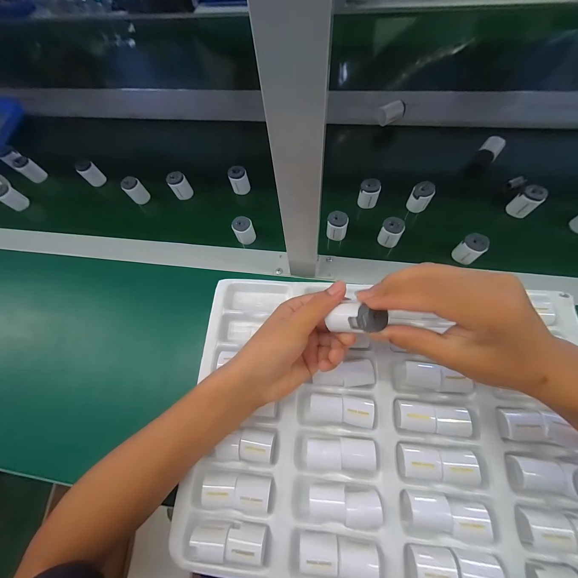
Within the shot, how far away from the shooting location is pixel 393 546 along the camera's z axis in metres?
0.250

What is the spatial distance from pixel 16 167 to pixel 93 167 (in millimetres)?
160

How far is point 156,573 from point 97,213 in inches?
43.98

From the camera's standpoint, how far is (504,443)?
27.5 centimetres

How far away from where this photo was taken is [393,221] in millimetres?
373

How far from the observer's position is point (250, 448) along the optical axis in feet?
0.915

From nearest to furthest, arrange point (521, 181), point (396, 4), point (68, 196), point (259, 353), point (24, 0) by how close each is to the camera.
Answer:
1. point (259, 353)
2. point (521, 181)
3. point (68, 196)
4. point (396, 4)
5. point (24, 0)

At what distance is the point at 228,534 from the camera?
25.7 cm

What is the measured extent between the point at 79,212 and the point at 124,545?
99.1 cm

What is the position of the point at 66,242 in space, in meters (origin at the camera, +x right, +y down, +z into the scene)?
(-0.837, -0.173, 0.976)

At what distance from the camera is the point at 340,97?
0.902 metres

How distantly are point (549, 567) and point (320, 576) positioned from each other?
207 mm

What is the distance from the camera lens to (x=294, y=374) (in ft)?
0.858

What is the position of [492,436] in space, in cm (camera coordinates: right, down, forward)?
(21.9, 15.8, 28.0)

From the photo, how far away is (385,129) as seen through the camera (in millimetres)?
518

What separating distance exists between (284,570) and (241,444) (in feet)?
0.385

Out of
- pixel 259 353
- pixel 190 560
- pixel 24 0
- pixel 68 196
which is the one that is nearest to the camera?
pixel 259 353

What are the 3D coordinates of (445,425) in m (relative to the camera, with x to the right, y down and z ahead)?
(0.167, 0.146, 0.277)

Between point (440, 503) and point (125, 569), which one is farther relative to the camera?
point (125, 569)

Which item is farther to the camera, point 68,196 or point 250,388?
point 68,196

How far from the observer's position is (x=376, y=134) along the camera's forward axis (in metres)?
0.526

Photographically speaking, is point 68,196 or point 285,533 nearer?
point 285,533

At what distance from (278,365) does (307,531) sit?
177 millimetres
